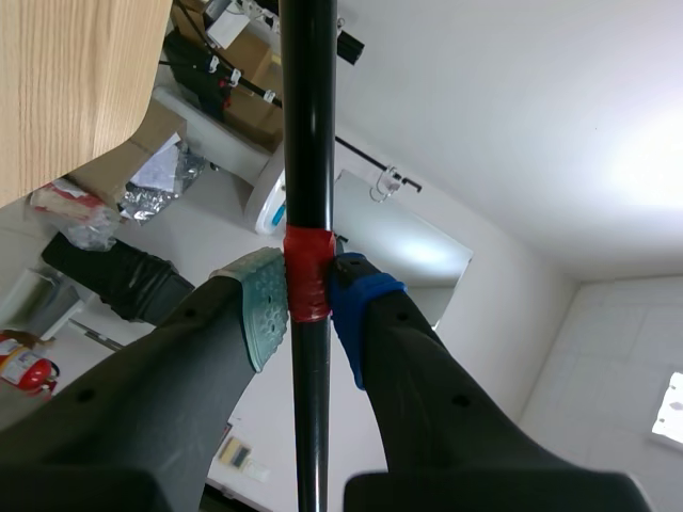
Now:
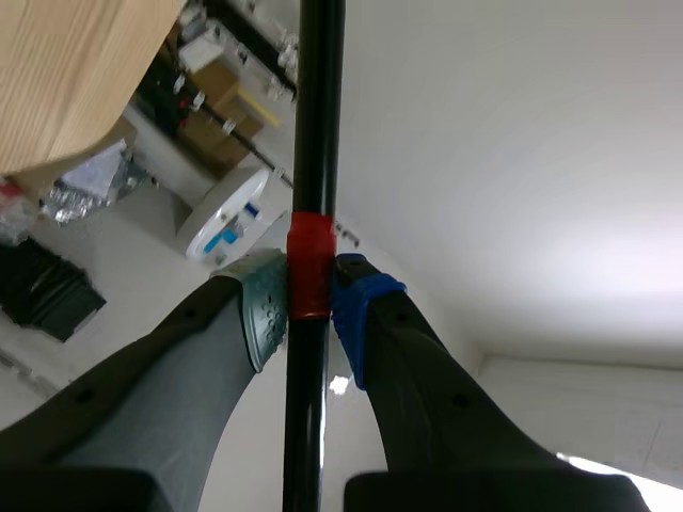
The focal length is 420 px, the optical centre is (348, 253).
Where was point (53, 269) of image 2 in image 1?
[143, 265]
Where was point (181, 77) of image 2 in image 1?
[215, 57]
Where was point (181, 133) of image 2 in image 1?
[228, 114]
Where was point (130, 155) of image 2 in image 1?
[186, 146]
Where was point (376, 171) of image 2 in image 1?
[426, 109]
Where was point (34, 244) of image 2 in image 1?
[123, 246]
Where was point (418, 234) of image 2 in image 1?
[482, 167]
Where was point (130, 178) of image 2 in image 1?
[191, 168]
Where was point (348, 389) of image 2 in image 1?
hidden
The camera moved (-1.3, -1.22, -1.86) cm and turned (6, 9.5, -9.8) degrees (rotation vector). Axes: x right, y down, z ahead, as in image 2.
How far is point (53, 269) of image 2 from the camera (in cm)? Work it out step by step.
In image 1: (143, 265)
Lens distortion: small
With the camera's turn undone = (143, 265) rotated by (-6, -9.5, 9.8) degrees = (44, 267)
Parallax in x = 44 - 53 = -9 px, too small to triangulate
Depth by eye ≈ 177.8 cm
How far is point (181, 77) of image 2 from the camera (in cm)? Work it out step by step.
In image 1: (215, 57)
Lens distortion: small
With the camera's turn undone = (215, 57) rotated by (-6, -9.5, 9.8) degrees = (175, 72)
Parallax in x = 175 - 181 = -6 px, too small to triangulate
Depth by eye ≈ 166.3 cm
